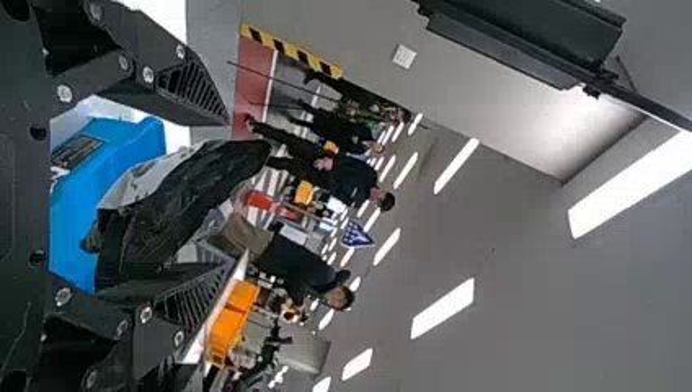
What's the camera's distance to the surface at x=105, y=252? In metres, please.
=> 0.17 m
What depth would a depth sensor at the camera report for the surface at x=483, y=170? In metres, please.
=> 4.22 m
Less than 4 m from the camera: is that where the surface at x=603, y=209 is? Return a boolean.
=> true
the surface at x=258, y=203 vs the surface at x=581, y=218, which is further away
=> the surface at x=258, y=203
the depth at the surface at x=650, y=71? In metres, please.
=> 2.38 m
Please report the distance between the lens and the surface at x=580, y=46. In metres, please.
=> 1.43 m
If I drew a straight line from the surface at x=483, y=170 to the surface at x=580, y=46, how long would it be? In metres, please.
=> 2.90 m
